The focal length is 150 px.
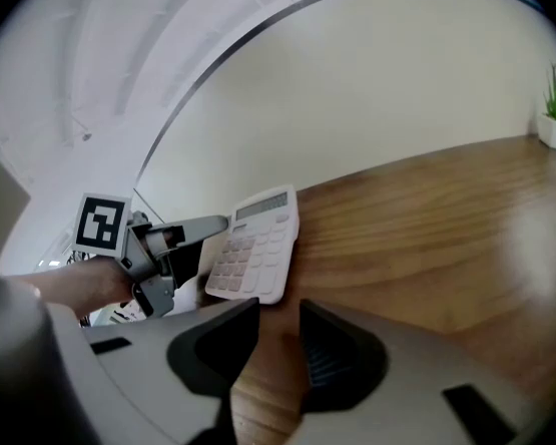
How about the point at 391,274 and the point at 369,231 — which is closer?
the point at 391,274

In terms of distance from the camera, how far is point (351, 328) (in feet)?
0.19

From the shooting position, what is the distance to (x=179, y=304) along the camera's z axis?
210mm

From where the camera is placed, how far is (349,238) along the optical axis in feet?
0.47

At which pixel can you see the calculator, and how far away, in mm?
(256,248), 175 mm

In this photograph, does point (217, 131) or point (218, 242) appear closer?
point (217, 131)

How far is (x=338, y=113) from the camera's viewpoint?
17.6cm

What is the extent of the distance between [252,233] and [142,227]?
136 mm

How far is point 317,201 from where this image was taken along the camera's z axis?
8.68 inches

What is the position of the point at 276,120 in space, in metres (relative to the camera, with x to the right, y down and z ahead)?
(-0.001, -0.156, 0.207)

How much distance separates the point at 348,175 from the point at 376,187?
6.3 centimetres

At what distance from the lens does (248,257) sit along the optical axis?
0.17m

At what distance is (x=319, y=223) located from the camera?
185mm

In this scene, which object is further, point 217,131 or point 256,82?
point 217,131

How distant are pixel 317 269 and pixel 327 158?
174mm

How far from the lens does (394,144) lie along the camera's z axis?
17.5 centimetres

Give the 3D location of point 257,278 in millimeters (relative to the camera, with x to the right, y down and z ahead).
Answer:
(-20, 56, 148)

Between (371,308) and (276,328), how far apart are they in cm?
7.6
